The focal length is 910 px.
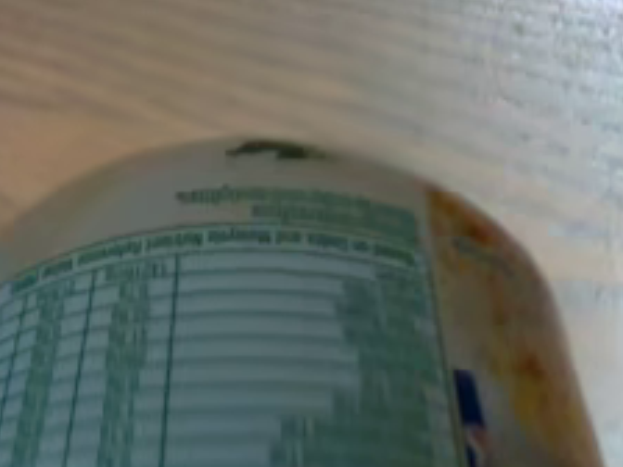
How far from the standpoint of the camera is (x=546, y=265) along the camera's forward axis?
0.212m

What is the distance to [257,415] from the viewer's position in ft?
0.218

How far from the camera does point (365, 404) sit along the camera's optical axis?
0.069 metres

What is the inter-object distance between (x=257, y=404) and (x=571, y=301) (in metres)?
0.164

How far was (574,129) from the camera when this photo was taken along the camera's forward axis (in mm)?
180

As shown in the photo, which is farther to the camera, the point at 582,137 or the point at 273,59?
the point at 273,59

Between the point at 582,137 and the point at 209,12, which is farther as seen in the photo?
the point at 209,12

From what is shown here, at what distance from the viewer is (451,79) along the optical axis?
0.609 feet

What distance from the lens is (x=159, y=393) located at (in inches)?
2.67

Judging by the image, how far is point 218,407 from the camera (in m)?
0.067

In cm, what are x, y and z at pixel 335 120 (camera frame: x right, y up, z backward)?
(0.5, 2.5, -21.1)

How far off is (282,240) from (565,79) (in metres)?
0.110

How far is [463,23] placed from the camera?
0.175 m

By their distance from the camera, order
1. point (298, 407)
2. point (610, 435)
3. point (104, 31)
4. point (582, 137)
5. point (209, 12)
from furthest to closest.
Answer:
point (610, 435) → point (104, 31) → point (209, 12) → point (582, 137) → point (298, 407)

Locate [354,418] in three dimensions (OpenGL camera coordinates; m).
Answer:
(0.003, -0.014, -0.068)

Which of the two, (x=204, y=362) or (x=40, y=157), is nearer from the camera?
(x=204, y=362)

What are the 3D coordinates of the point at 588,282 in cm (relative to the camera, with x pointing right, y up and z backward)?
(6.2, -1.2, -21.0)

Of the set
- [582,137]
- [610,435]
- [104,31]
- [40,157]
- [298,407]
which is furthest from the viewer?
[40,157]

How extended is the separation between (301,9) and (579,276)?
8.5cm

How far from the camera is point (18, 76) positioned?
0.261 m

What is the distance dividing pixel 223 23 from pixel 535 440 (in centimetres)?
14.9

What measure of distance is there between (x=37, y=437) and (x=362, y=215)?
35 mm
